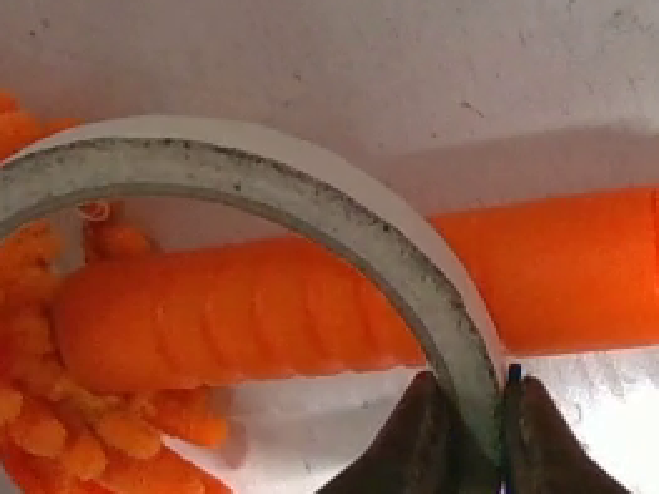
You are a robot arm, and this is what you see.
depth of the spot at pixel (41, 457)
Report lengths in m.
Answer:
0.178 m or so.
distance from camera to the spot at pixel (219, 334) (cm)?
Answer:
The camera is 16.3 cm from the spot at pixel (219, 334).
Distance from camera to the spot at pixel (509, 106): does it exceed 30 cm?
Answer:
No.
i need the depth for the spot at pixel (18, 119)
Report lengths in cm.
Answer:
Roughly 17.4 cm.
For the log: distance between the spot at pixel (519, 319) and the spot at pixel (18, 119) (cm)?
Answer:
9.1 cm
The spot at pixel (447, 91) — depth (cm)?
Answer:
Approximately 16.4 cm.
